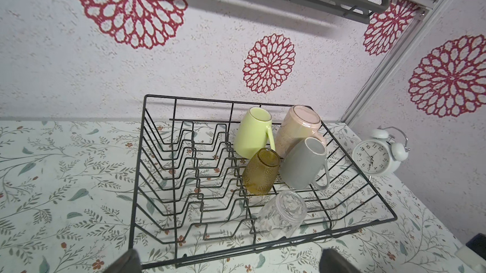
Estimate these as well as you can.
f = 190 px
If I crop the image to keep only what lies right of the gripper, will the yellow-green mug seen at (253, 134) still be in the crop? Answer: Yes
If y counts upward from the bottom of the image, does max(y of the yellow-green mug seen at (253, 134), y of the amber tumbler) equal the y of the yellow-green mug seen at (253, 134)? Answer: Yes
